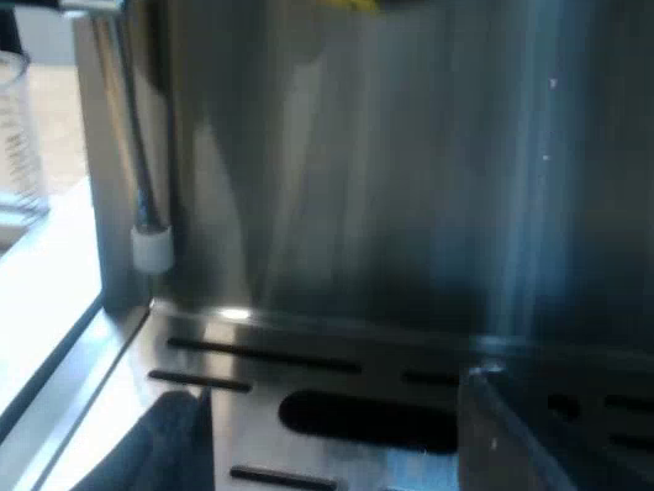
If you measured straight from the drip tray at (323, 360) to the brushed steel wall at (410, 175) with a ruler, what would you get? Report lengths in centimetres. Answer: 6.6cm.
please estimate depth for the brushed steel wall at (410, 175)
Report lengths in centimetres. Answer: 22.7cm.
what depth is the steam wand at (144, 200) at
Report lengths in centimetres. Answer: 24.0cm.
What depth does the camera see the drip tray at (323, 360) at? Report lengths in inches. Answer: 9.6in.
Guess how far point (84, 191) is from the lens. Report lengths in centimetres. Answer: 35.6cm.
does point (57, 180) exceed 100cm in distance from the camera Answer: No.
